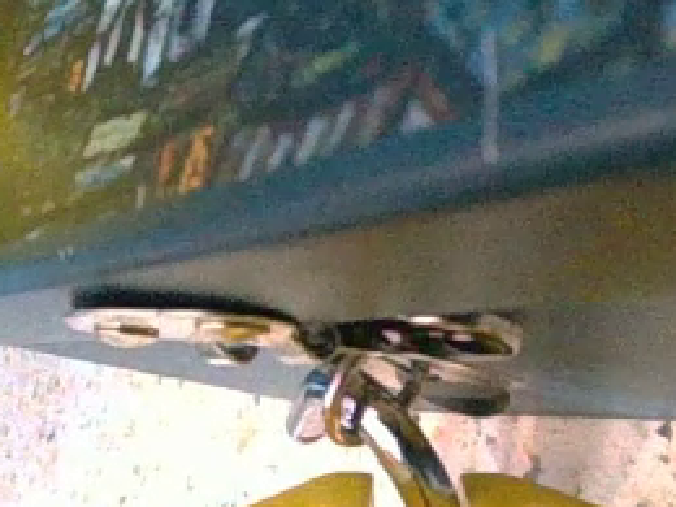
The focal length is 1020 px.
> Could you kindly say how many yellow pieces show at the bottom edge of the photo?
Two
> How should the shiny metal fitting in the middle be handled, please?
Grip it firmly, without yanking
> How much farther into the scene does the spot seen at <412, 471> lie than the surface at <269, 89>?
Roughly 42 mm
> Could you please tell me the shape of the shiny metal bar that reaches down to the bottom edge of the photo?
Curved, like a hook
